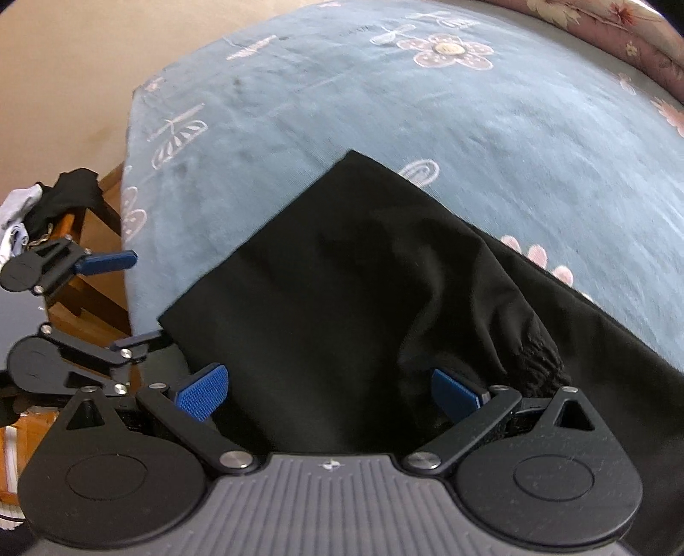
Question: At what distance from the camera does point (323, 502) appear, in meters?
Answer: 0.05

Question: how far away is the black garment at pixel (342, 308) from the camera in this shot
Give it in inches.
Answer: 8

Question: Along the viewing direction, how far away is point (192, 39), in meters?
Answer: 1.00

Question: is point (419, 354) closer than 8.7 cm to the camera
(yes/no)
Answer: no

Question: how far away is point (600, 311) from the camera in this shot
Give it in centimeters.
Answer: 16

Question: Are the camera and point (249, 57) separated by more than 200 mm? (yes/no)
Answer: yes

